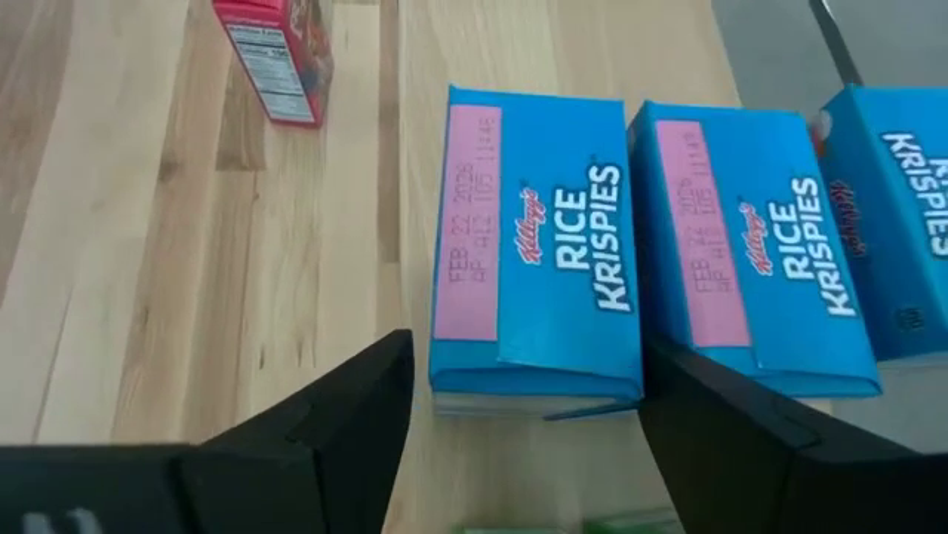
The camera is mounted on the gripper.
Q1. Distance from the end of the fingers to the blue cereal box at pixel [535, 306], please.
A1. My estimate: 0.022 metres.

